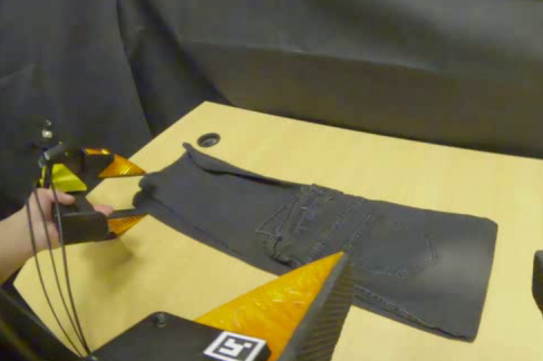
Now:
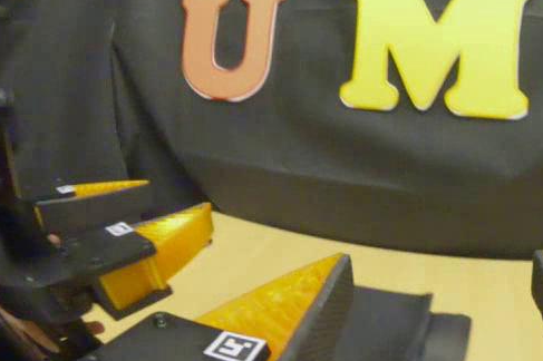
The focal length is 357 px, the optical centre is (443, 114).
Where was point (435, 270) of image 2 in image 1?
[459, 162]
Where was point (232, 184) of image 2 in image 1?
[241, 72]
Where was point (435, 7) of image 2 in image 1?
out of view
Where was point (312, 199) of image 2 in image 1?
[329, 84]
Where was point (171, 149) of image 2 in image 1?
[177, 41]
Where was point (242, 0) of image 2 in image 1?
out of view
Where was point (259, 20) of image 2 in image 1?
out of view
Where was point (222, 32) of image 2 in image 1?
out of view
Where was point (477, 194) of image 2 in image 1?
[511, 81]
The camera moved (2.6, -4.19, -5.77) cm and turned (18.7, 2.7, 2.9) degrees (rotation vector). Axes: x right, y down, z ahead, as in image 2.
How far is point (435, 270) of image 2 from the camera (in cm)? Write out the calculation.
Same point in image 1: (459, 162)
Lens distortion: too large to triangulate
Depth ≈ 63.6 cm
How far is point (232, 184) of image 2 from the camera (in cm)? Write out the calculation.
Same point in image 1: (241, 72)
Lens distortion: too large to triangulate
Depth ≈ 69.9 cm
